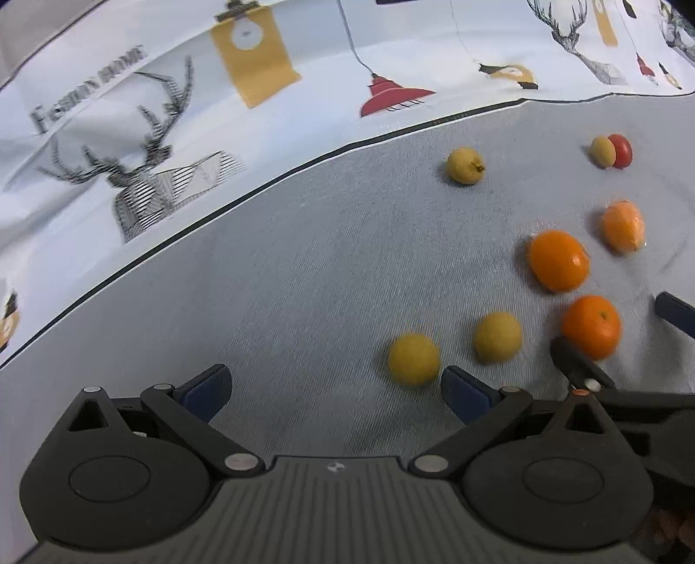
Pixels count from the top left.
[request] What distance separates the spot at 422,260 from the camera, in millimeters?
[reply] about 182 millimeters
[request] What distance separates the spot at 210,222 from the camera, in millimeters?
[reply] about 218 millimeters
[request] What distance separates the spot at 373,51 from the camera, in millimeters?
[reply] about 269 millimeters
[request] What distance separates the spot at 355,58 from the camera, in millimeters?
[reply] about 268 millimeters
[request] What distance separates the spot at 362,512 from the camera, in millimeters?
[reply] about 46 millimeters
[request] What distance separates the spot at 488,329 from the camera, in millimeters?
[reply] about 147 millimeters
